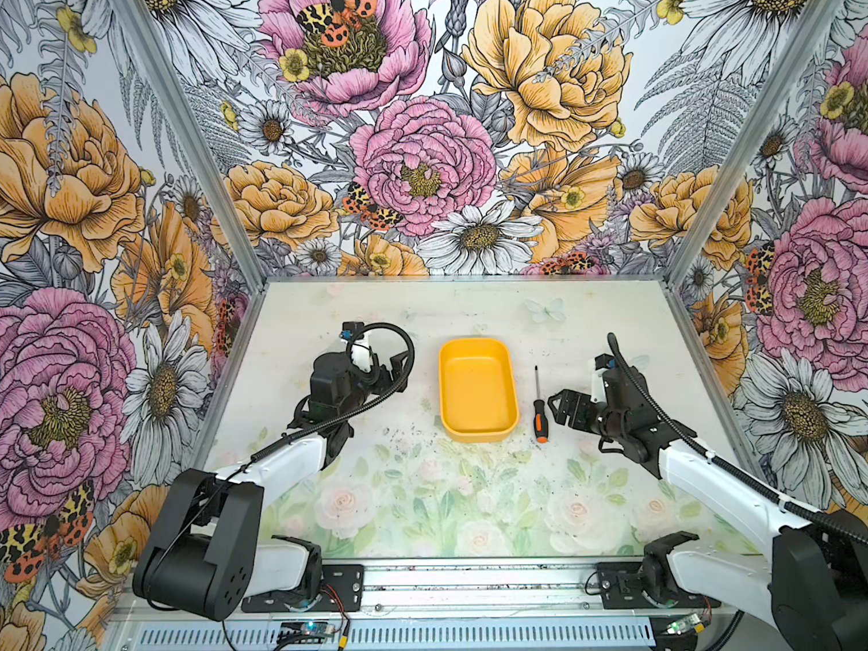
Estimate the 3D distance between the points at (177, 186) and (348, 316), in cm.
47.3
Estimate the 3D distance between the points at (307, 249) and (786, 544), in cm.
113.7
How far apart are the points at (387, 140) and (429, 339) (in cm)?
47.6
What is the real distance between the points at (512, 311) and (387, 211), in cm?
41.9
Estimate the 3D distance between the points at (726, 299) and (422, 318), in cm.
75.0
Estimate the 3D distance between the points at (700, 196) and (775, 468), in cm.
64.0
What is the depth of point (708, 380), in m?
1.065
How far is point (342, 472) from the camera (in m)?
0.888
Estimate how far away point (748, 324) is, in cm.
98.3
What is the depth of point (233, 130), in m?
0.948
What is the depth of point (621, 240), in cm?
118.1
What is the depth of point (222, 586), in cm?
41.8
